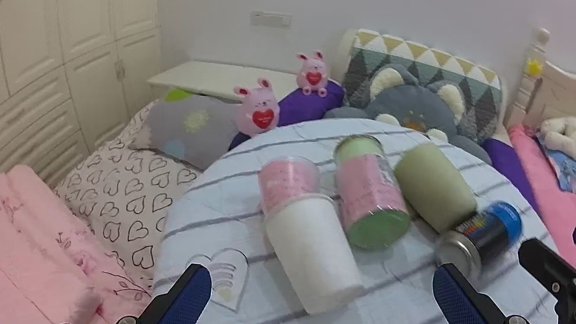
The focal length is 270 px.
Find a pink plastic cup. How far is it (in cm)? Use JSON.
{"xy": [283, 178], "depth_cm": 26.3}
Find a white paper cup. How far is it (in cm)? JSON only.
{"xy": [305, 233], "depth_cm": 21.0}
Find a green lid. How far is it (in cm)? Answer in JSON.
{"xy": [380, 229], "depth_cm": 25.2}
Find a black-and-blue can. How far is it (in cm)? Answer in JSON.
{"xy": [494, 229], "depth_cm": 23.3}
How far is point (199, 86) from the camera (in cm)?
113.6
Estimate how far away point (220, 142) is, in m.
0.944
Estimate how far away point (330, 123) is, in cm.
46.9
